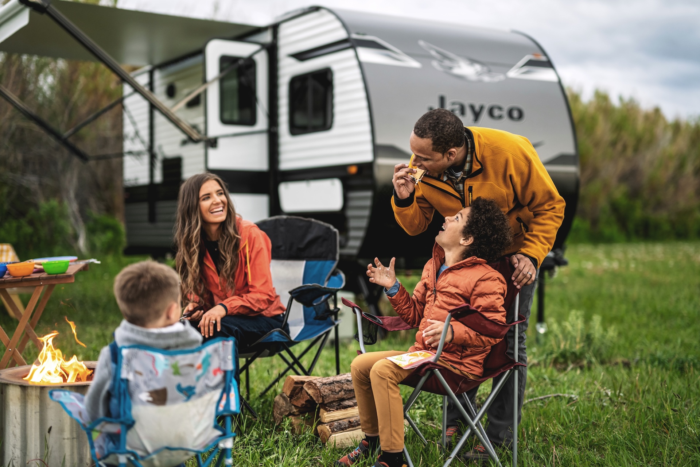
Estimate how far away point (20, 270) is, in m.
2.721
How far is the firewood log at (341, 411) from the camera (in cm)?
288.1
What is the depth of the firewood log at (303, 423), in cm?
296.7
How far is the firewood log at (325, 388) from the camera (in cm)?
291.0
